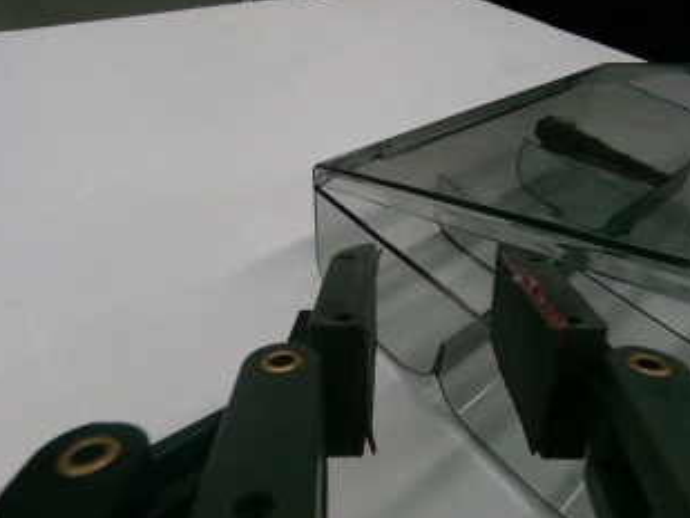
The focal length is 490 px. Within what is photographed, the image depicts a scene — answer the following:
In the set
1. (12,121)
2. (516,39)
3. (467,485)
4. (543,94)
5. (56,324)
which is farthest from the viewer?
(516,39)

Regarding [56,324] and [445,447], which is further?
[56,324]

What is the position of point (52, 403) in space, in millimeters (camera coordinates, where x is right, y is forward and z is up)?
(-84, 148, -42)

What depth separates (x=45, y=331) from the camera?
0.547 ft

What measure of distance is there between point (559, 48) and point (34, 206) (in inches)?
15.85

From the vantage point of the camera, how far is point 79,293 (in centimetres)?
17.9

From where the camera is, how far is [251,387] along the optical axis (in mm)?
64

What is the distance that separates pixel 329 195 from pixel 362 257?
0.061 meters

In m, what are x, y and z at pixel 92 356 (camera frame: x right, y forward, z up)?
(-0.079, 0.160, -0.031)

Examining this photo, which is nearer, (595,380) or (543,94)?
(595,380)

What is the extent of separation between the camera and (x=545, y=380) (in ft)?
0.235

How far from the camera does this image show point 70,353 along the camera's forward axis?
6.31 inches

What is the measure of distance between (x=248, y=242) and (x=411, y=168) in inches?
2.90

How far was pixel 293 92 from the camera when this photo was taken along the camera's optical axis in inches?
12.05

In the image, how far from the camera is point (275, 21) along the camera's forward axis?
40.3 centimetres

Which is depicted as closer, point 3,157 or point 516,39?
point 3,157

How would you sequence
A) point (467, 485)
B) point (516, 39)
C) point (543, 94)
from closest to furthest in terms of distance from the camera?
1. point (467, 485)
2. point (543, 94)
3. point (516, 39)

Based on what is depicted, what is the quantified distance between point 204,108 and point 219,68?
0.191ft

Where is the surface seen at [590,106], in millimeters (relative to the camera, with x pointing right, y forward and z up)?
(119, 225, 74)

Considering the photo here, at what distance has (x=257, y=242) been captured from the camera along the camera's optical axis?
203 mm

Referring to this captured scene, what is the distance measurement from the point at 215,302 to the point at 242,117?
139 millimetres

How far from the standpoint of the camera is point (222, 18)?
397 millimetres
